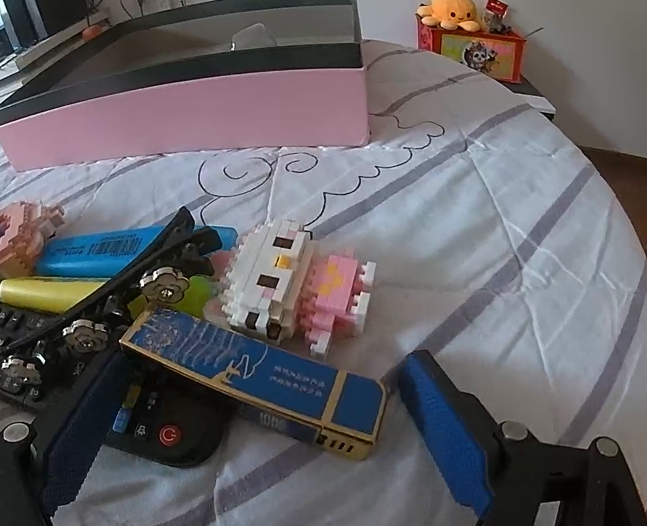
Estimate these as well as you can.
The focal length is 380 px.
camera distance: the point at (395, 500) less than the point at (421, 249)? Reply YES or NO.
YES
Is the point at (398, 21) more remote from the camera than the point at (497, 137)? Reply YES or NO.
YES
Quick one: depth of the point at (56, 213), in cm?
15.6 centimeters
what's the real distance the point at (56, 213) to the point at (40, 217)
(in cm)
0.9 centimeters
